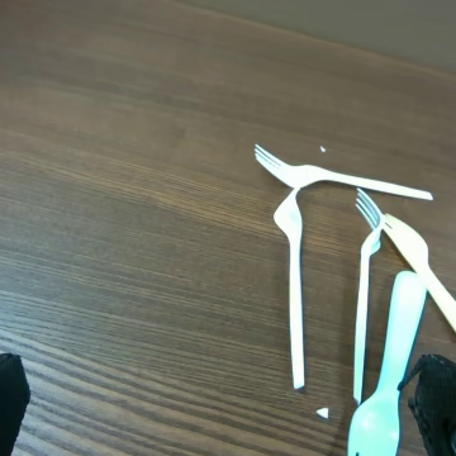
In a re-render with exponential distance fog, which would show weaker contrast, the white fork at [303, 175] or the spoon at [370, 413]?
the white fork
Which gripper side, left or right, should face away from the white fork at [303, 175] for a sideways push, as the camera sees it?
left
To open up the sideways distance to the white fork at [303, 175], should the arm shift left or right as seen by the wrist camera?
left
Suppose the image were accidentally flipped left-to-right. On which side of centre would the spoon at [370, 413] then be, right or left?
left
Scanning the photo from top to bottom, do you reach the spoon at [370, 413] after the white fork at [303, 175]?
yes
